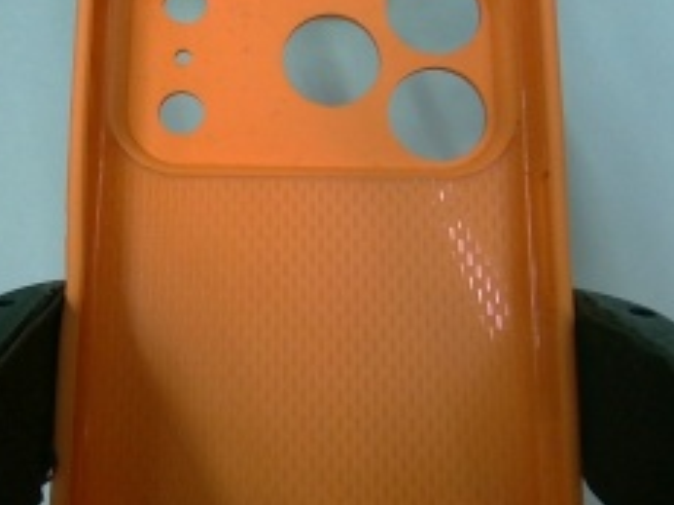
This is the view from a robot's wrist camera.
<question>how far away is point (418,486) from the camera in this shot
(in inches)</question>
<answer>3.3 in</answer>
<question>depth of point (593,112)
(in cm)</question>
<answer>16.9 cm</answer>
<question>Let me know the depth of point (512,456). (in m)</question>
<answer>0.087 m</answer>
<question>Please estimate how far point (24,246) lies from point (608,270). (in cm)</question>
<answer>14.0 cm</answer>
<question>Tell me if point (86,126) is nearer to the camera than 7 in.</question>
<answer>yes</answer>
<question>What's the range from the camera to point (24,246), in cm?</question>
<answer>14.7 cm</answer>
